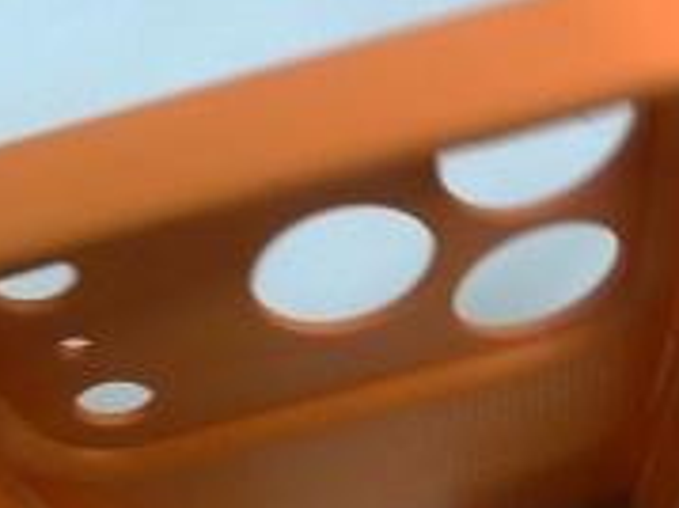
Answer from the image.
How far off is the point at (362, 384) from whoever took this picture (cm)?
Approximately 8.8 cm.
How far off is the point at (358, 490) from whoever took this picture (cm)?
Approximately 10.2 cm.
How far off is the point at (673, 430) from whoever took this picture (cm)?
Approximately 10.3 cm.
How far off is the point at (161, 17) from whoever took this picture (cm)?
Approximately 33.8 cm.
